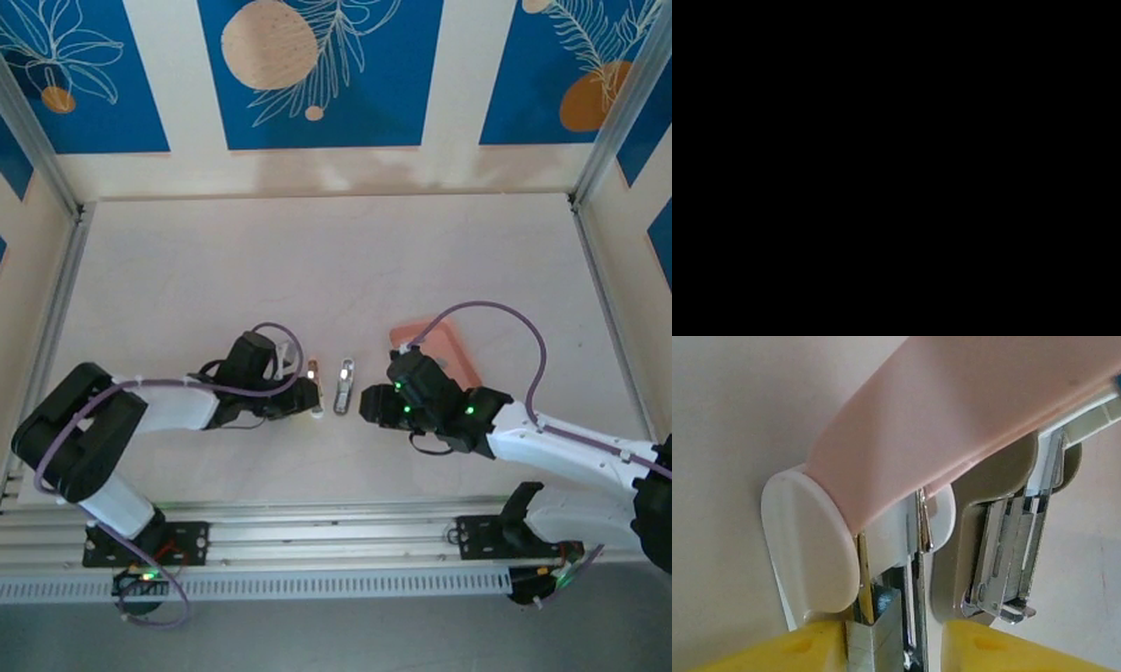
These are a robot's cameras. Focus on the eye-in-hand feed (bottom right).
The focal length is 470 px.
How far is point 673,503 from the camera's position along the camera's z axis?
0.076m

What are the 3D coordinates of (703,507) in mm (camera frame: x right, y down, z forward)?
(-33, 1, 80)

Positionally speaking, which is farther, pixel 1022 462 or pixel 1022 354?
pixel 1022 462

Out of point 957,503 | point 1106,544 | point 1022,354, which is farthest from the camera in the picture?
point 1106,544

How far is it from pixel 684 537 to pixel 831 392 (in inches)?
1.58

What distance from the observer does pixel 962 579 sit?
0.125m

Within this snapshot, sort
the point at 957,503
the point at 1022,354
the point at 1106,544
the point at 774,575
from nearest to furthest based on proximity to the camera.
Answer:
1. the point at 1022,354
2. the point at 774,575
3. the point at 957,503
4. the point at 1106,544

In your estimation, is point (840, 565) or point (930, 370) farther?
point (840, 565)

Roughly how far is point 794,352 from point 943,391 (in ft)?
0.162

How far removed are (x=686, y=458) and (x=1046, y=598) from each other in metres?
0.149

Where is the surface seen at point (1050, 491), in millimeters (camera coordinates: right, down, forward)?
(41, -4, 126)

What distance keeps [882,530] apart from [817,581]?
0.046 feet

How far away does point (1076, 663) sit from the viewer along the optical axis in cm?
7.4

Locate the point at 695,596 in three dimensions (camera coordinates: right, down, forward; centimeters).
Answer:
(-3.5, 1.6, 8.2)

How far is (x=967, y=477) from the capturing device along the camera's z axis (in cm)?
11.9

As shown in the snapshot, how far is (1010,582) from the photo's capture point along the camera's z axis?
128 mm

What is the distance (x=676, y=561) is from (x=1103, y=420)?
0.333 feet

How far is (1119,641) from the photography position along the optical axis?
0.255 m

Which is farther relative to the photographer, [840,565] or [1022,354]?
[840,565]

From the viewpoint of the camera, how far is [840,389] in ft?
0.317

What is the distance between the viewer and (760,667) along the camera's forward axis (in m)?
0.073

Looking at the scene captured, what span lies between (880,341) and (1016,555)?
0.066 m

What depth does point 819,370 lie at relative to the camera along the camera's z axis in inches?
3.62
